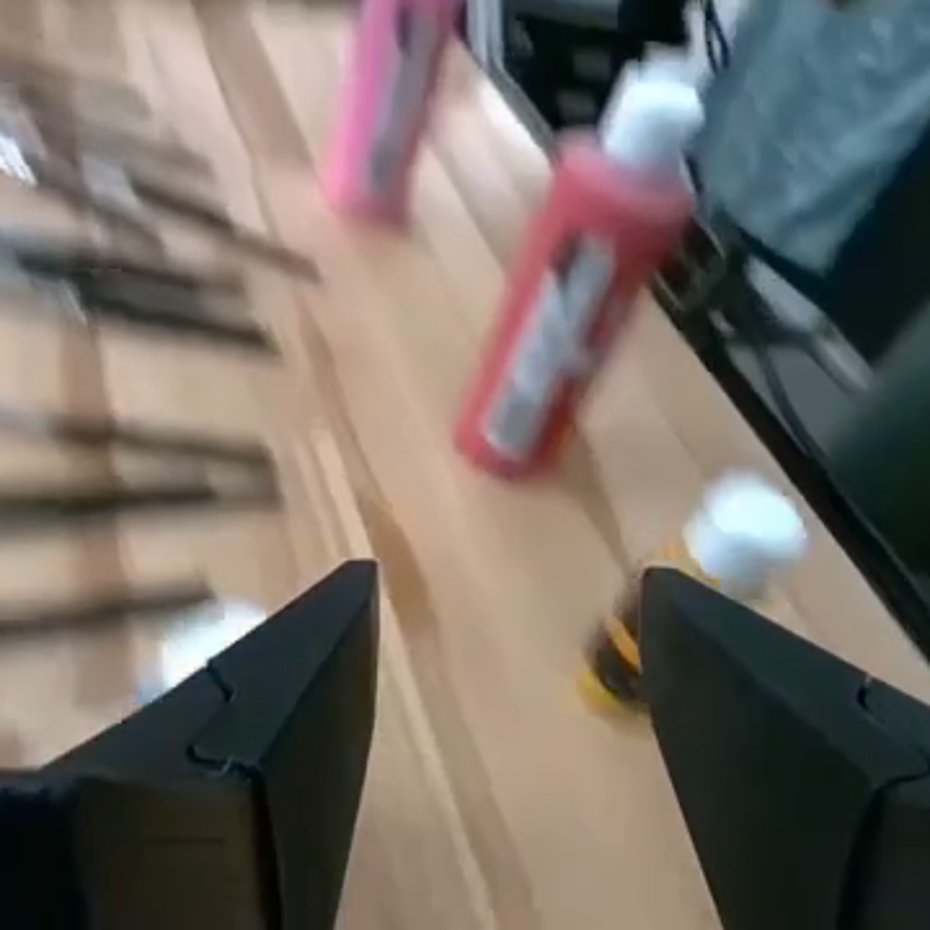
**Question:** Swinging the camera right or left: which one points it more away from the red-labelled bottle at pixel (605,231)?
**Answer:** Left.

**Question:** To make the red-labelled bottle at pixel (605,231) bump the white cap at pixel (745,533) by a sideways shove, should the shove go leftward or rightward, as the camera sees it?
**Answer:** Rightward.

**Question:** To keep the white cap at pixel (745,533) in view, which half of the photo should you cover, the left or right?
**Answer:** Left.

